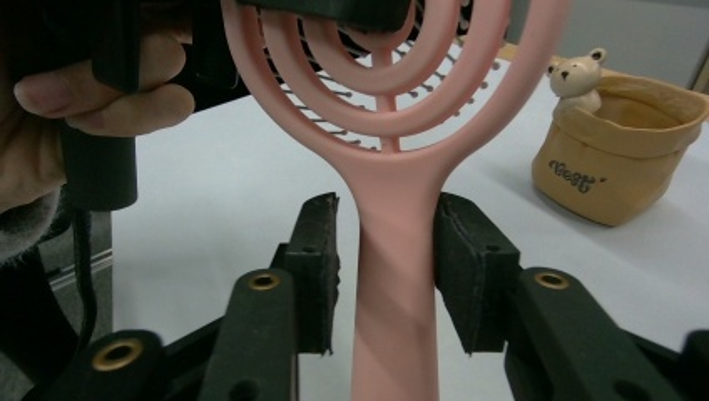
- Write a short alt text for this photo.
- Gripper around a pink hairbrush
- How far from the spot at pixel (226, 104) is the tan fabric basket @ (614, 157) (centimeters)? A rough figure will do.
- 46 cm
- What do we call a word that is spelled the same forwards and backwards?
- It is called a palindrome.
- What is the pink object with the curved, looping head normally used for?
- It is normally used for brushing and detangling hair.
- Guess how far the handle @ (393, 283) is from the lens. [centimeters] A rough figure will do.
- 9 cm
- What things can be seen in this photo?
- A pink hairbrush, black gripper jaws, a hand holding black equipment, and a tan pot with a small bear figure on a white table.
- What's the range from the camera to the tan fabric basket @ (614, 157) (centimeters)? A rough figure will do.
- 22 cm
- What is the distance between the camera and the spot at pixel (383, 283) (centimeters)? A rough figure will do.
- 9 cm
